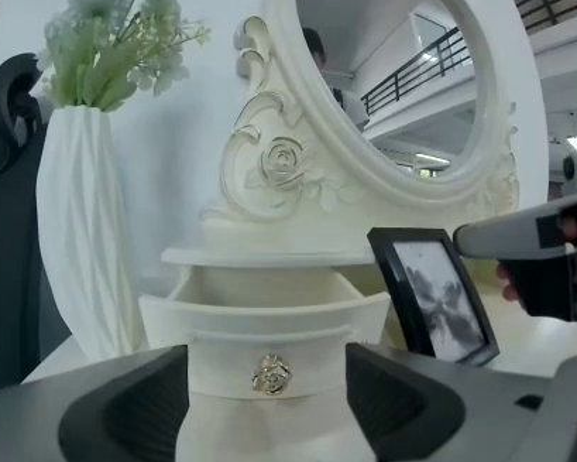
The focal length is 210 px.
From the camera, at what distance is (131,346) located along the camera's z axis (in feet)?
0.47

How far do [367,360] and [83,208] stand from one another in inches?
7.29

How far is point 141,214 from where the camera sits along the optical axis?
309 mm

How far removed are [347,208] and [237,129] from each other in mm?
198

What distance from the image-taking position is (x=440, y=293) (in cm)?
18.1

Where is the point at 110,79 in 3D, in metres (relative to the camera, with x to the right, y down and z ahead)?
(-0.140, -0.125, 0.118)

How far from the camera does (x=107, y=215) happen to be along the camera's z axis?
125 mm

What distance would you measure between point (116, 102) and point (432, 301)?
331 millimetres

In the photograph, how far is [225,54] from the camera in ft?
0.93

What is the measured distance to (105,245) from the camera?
4.81 inches

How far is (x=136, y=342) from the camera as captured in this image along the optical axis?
150mm

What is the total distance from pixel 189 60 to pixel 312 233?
35.0 cm

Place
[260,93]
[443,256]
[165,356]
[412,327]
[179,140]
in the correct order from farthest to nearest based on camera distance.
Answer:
[179,140] → [260,93] → [443,256] → [412,327] → [165,356]

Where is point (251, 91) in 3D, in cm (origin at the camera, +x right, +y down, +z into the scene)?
(-4.9, -20.0, 27.1)

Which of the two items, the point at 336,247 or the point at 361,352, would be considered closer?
the point at 361,352

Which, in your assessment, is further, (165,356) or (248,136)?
(248,136)

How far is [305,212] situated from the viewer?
12.36 inches

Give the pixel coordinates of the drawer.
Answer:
[257,317]
